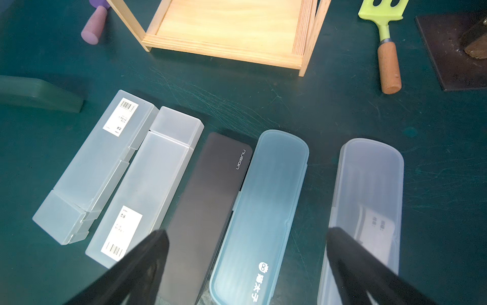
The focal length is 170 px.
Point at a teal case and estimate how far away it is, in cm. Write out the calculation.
Pixel: (247, 266)
Endpoints: (233, 212), (290, 230)
Span in the image = sqrt((290 - 233)**2 + (230 - 212)**2) = 60 px
Real span ~ 7.6 cm
Distance = focal length * real span / span in the image = 170 * 7.6 / 60 = 21.5 cm
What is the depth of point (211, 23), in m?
0.32
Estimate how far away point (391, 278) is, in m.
0.07
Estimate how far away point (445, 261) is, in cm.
21.0
